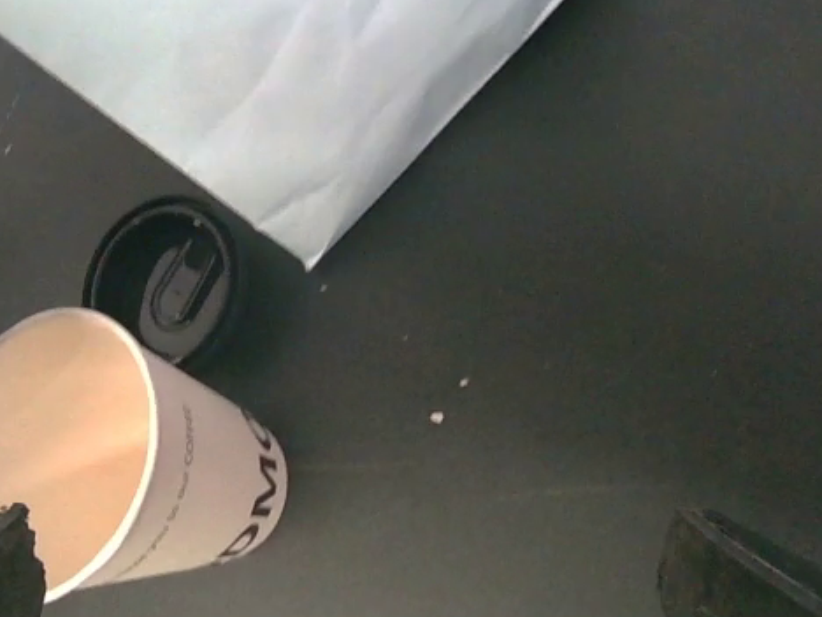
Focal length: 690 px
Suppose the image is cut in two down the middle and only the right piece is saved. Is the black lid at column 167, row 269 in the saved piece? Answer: No
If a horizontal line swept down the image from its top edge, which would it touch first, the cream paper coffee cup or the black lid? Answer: The black lid
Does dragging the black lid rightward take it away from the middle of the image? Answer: No
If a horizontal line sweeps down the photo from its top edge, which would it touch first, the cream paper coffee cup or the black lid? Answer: The black lid
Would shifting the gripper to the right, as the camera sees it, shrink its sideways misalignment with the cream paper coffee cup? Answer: No
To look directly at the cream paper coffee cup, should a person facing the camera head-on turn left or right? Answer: Right
